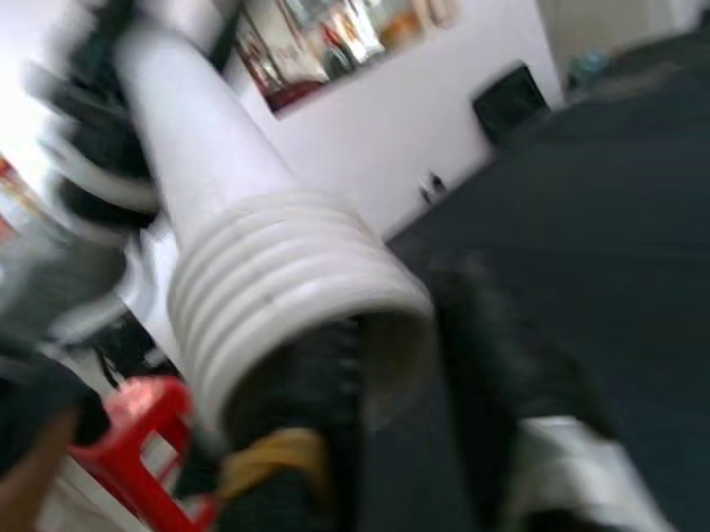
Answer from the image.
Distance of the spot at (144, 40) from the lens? roughly 0.202 m
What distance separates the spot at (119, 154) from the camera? roughly 0.214 m
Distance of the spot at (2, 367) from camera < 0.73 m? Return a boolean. true
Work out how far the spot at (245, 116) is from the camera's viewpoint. roughly 0.145 m
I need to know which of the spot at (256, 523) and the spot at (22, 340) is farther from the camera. the spot at (22, 340)
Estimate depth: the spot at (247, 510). roughly 0.065 m
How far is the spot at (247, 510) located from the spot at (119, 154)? roughly 0.197 m
